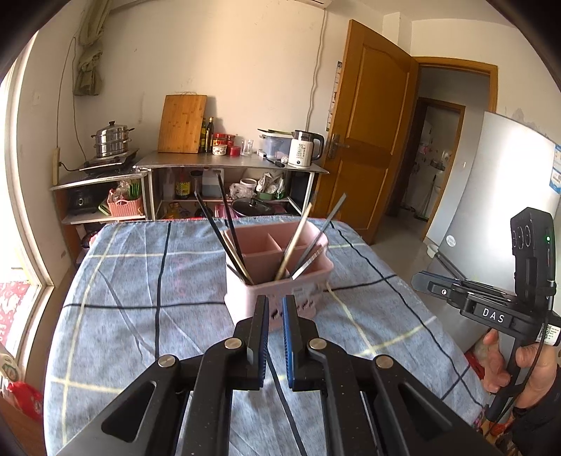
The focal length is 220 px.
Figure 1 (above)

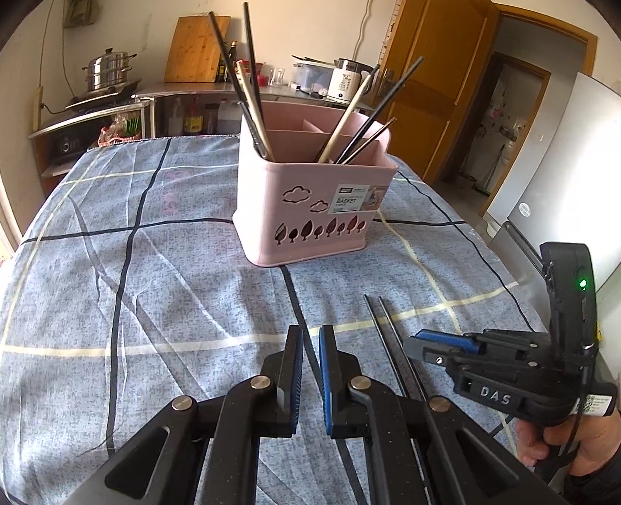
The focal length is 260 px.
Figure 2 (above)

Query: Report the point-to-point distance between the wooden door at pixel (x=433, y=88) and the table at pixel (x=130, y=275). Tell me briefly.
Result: It comes to 176.8 centimeters.
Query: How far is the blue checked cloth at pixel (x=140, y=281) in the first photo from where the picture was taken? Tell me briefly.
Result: Roughly 35.7 centimeters from the viewpoint.
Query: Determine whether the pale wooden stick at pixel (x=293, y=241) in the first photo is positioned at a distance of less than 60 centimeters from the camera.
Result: Yep
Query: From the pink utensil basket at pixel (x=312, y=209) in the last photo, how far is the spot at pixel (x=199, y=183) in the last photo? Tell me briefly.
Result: ~19.7 centimeters
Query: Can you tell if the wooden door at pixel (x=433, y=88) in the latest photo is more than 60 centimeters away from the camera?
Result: Yep
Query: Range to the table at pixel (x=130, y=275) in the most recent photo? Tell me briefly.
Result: The camera is 20.0 centimeters from the table at pixel (x=130, y=275) in the most recent photo.
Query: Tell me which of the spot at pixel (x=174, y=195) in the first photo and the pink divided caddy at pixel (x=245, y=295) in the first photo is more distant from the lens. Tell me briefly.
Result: It's the spot at pixel (x=174, y=195) in the first photo.
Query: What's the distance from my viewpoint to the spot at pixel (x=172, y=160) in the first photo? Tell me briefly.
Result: Its depth is about 111.6 centimeters.
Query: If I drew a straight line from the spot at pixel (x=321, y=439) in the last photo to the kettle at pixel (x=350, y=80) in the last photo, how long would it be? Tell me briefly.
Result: roughly 134.4 centimeters
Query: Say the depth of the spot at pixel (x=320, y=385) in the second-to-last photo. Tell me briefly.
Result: The camera is 6.6 centimeters from the spot at pixel (x=320, y=385) in the second-to-last photo.
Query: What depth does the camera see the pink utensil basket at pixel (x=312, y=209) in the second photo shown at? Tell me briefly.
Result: Its depth is about 23.4 centimeters.
